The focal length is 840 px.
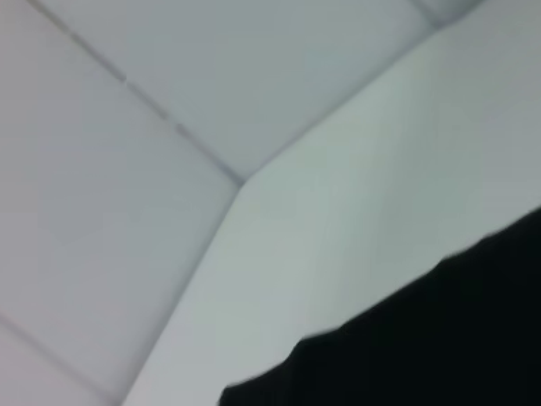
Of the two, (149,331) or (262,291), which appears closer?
(262,291)

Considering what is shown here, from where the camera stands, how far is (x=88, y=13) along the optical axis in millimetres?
1143

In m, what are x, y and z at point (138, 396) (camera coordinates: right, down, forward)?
(-0.150, 0.222, 0.978)

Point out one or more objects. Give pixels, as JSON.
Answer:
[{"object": "shirt", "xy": [527, 399]}]

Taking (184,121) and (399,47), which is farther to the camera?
(184,121)

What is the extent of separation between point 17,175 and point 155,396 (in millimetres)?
326

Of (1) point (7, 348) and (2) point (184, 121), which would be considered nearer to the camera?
(1) point (7, 348)

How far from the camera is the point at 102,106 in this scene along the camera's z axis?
3.830 feet

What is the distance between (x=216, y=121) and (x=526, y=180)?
677 millimetres

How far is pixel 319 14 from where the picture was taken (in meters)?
1.029

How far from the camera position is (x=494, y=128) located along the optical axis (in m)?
0.683

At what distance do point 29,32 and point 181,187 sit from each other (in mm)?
287

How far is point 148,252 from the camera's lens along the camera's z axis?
1.116 meters

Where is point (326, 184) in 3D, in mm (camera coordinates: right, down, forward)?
(63, -21, 955)

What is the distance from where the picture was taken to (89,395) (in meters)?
0.986

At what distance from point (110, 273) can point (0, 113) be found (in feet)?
0.785

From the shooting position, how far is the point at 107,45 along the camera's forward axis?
1.169m

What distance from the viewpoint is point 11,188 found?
1032 millimetres
